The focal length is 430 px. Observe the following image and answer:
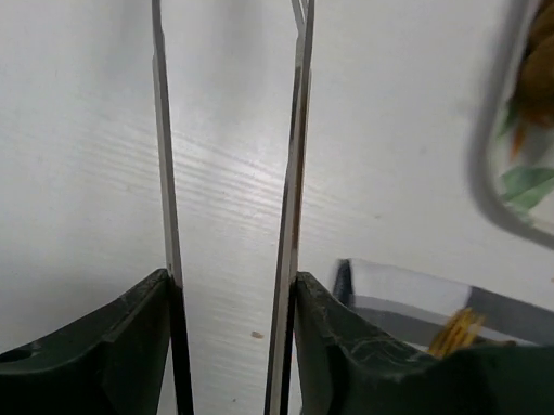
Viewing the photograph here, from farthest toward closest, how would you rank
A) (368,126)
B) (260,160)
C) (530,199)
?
(530,199), (368,126), (260,160)

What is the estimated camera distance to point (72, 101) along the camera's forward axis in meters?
0.211

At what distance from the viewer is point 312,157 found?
25.0 centimetres

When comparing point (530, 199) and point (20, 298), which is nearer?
point (20, 298)

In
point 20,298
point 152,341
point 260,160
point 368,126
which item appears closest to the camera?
point 152,341

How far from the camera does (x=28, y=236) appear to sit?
202 millimetres

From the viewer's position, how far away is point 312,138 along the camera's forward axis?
250mm

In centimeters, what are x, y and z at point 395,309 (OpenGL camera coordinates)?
(6.9, -5.9, -25.0)

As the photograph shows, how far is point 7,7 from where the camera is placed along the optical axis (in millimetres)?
203

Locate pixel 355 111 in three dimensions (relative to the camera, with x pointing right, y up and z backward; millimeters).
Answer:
(46, 57, -259)

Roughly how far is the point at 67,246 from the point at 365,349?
17.7cm

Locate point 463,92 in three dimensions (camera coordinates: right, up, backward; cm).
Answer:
(11.9, 7.3, -28.3)

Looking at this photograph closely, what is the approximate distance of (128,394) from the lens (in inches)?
3.58

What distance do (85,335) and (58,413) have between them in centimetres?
2.8

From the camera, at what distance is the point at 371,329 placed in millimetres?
92

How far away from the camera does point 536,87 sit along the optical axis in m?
0.259

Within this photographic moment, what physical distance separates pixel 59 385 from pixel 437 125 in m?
0.267

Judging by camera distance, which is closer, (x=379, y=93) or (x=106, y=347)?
(x=106, y=347)

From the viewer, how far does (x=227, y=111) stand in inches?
9.27

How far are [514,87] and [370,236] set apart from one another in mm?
130

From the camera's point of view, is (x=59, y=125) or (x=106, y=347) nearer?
(x=106, y=347)

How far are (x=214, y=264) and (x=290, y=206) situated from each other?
54 millimetres
